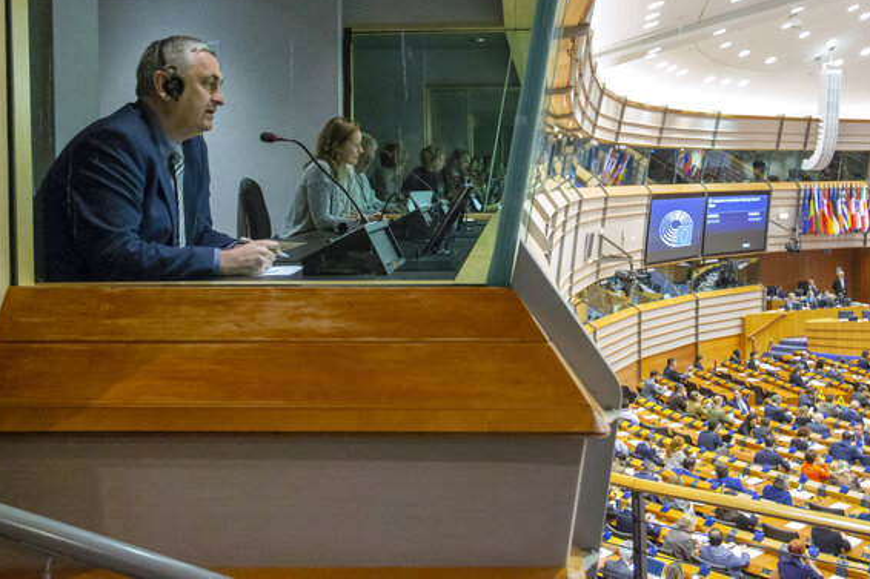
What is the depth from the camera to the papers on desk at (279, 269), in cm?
159.3
